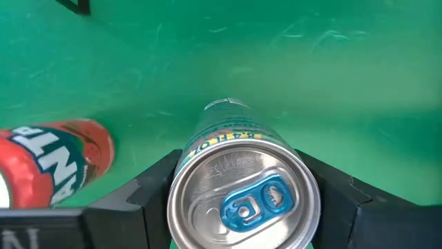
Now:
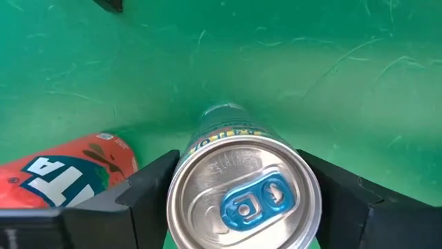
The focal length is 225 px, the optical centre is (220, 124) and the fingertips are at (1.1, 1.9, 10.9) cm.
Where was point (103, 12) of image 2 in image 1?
[74, 15]
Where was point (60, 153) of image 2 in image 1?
[43, 130]
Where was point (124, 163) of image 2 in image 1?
[100, 138]
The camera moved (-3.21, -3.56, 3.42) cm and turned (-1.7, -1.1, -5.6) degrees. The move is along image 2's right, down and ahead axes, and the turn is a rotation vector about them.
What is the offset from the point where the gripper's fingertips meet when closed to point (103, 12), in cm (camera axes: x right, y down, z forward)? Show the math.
Match in image 1: (74, 15)
Lens distortion: small
Corrected for the turn = (74, 15) rotated by (1.7, 1.1, 5.6) degrees = (89, -6)
Parallax in y = -6 - 12 = -18 px
Pixels from centre = -6 - 124 = -130 px
Depth = (focal length * move down - pixels from centre * move ahead) / parallax = (225 * (-3.56) - (-130) * 3.42) / (-18) = (-801 - (-444.6)) / (-18) = -356.4 / (-18) = 19.8 cm
Right of the camera ~ -10.4 cm
Down from the camera ~ -10.0 cm
Offset = (right, down, depth) - fingertips = (-10.4, -10.0, 19.8) - (1.1, 1.9, 10.9) = (-11.5, -11.9, 8.9) cm
Between the fingers? no
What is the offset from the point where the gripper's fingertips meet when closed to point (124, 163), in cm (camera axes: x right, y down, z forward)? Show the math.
Match in image 1: (100, 138)
Lens distortion: small
Corrected for the turn = (100, 138) rotated by (1.7, 1.1, 5.6) degrees = (105, 120)
Parallax in y = 120 - 163 = -43 px
Pixels from centre = 120 - 124 = -4 px
Depth = (focal length * move down - pixels from centre * move ahead) / parallax = (225 * (-3.56) - (-4) * 3.42) / (-43) = (-801 - (-13.68)) / (-43) = -787.32 / (-43) = 18.3 cm
Right of the camera = (x - centre x) * depth / focal length = (124 - 220) * 18.3 / 225 = -7.8 cm
Down from the camera = (y - centre y) * depth / focal length = (163 - 124) * 18.3 / 225 = 3.2 cm
Offset = (right, down, depth) - fingertips = (-7.8, 3.2, 18.3) - (1.1, 1.9, 10.9) = (-8.9, 1.3, 7.4) cm
Between the fingers? no
